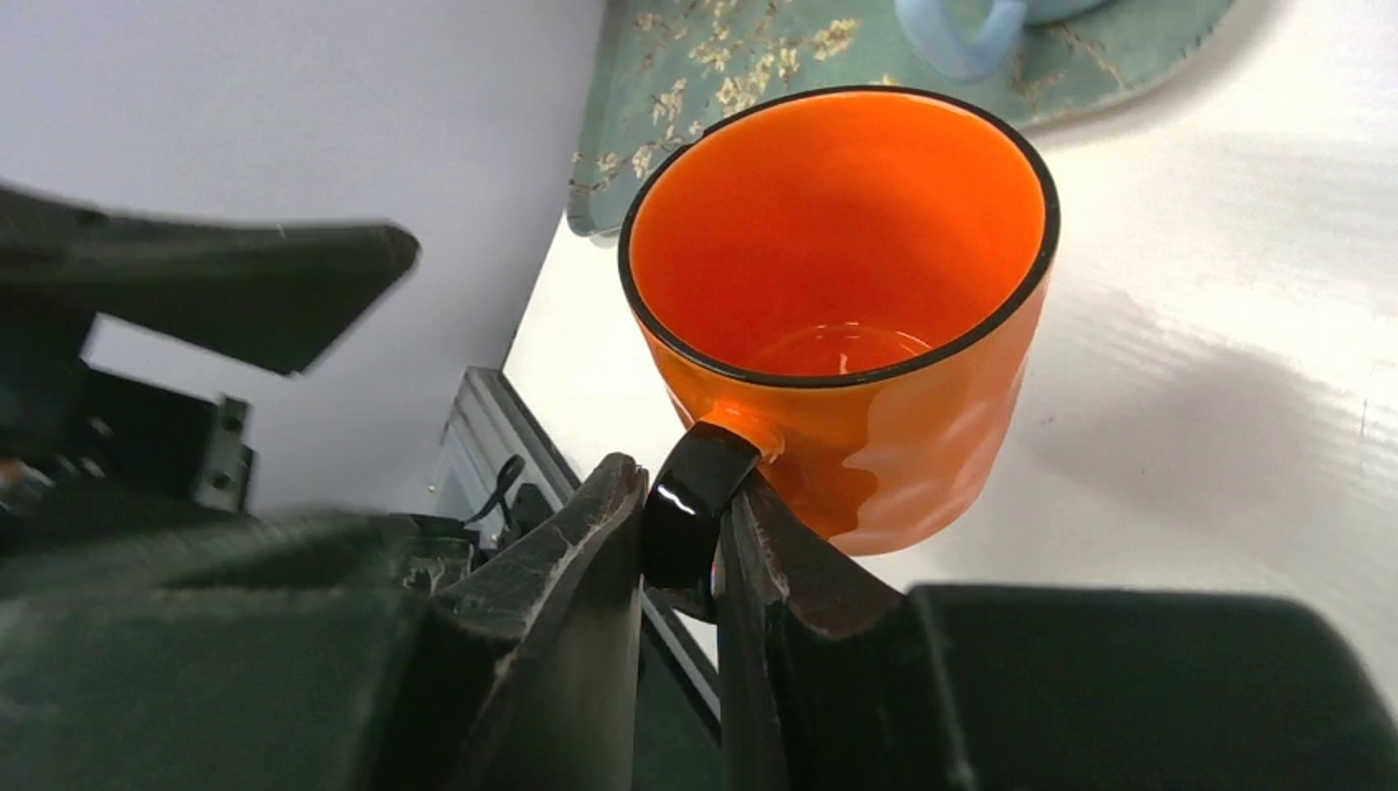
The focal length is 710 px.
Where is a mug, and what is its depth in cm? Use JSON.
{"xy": [836, 246], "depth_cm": 19.3}
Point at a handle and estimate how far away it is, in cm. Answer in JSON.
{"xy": [968, 61], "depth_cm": 26.6}
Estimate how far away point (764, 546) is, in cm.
9.6
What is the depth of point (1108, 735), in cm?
3.0
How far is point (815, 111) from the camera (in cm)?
17.0
